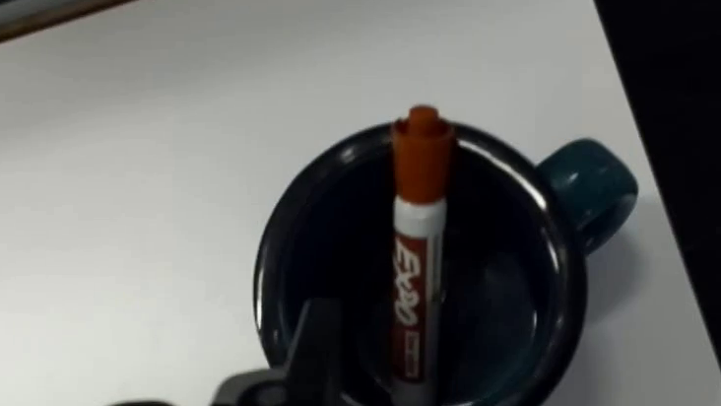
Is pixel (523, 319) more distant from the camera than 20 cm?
yes
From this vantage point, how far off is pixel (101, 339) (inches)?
about 13.3 in
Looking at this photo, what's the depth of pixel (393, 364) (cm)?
about 26.5 cm
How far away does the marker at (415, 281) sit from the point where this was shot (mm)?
about 240 mm
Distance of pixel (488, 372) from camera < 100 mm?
no
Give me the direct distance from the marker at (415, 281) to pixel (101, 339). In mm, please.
about 173 mm
